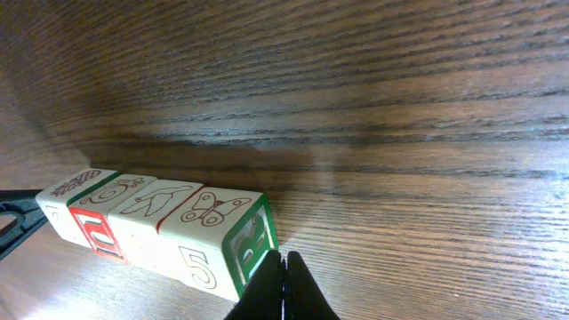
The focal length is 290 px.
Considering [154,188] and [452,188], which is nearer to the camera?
[452,188]

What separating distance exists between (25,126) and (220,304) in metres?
0.168

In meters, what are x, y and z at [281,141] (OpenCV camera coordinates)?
(0.000, -0.006, 0.099)

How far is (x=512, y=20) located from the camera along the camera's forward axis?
59 mm

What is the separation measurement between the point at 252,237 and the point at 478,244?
7.2cm

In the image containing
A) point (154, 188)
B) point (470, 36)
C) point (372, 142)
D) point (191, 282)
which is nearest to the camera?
point (470, 36)

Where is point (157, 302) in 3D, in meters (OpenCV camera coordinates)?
(-0.096, 0.111, 0.221)

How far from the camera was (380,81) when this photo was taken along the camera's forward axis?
0.075m

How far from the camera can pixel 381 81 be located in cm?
7.5

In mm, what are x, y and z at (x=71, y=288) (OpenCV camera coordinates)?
(-232, 143, 315)

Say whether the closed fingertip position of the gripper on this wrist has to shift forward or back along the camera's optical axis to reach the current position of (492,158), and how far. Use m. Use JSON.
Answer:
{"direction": "back", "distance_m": 0.023}

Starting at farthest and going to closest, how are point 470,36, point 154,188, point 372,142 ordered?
point 154,188
point 372,142
point 470,36

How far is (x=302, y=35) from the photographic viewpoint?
0.079 metres

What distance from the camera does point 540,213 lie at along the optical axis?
73mm

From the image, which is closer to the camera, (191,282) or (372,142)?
(372,142)

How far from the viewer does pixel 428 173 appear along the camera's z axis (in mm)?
81

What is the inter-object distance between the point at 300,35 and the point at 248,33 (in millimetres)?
17

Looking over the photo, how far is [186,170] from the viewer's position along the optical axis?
0.422 feet

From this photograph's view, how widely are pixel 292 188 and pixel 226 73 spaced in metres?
0.046

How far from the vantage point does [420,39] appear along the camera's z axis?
0.067m

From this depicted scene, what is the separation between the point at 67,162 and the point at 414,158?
198mm

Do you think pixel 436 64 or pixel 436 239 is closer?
pixel 436 64

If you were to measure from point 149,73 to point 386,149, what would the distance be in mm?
92

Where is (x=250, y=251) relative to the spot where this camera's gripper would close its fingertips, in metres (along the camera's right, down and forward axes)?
(-0.011, -0.001, 0.011)

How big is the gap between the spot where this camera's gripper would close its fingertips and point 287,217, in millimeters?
23

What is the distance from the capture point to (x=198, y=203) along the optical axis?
0.114 metres

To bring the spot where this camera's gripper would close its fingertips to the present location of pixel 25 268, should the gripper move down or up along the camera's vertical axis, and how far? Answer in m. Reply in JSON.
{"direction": "down", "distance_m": 0.105}
